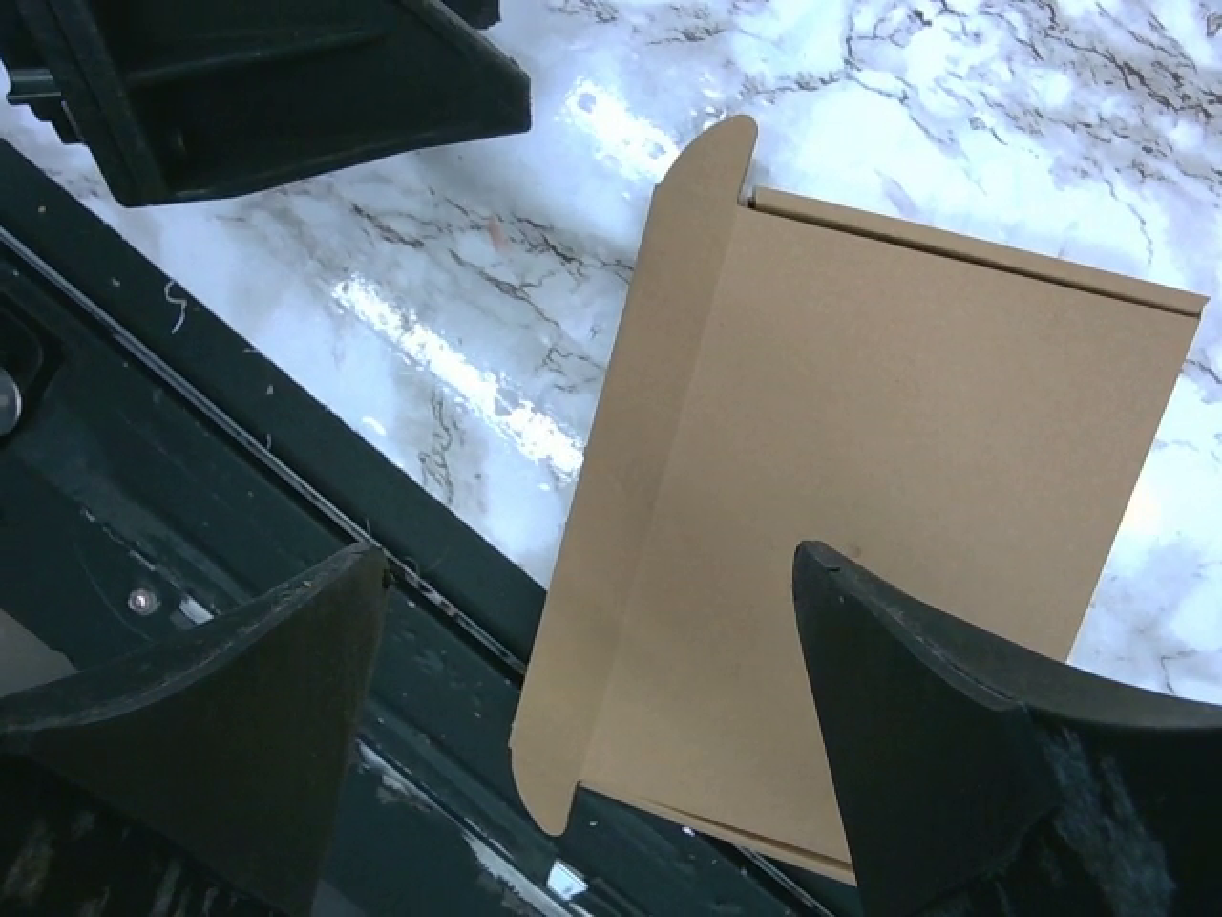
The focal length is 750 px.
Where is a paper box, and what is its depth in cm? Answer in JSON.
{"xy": [930, 402], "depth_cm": 21.9}
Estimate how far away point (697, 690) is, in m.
0.242
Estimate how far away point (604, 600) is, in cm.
24.3
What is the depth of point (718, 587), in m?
0.236
